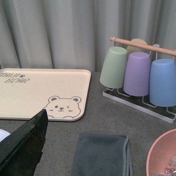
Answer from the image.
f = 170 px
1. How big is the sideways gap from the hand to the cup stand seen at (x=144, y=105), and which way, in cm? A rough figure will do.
Right: 12cm.
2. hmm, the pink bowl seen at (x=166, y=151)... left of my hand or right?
Right.
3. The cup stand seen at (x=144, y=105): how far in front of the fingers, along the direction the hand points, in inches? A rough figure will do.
13in.
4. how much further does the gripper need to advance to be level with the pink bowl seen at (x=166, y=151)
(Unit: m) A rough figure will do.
0.13m.
